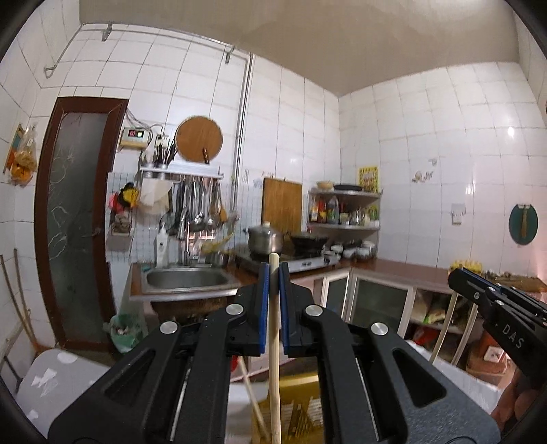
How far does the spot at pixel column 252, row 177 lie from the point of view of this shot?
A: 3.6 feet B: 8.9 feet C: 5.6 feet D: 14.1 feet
C
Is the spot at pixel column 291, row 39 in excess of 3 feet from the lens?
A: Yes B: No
A
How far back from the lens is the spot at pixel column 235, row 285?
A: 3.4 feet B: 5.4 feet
A
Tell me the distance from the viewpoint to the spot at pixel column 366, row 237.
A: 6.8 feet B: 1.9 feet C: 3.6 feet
A
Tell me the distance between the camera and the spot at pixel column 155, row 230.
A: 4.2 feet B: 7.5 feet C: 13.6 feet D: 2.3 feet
A
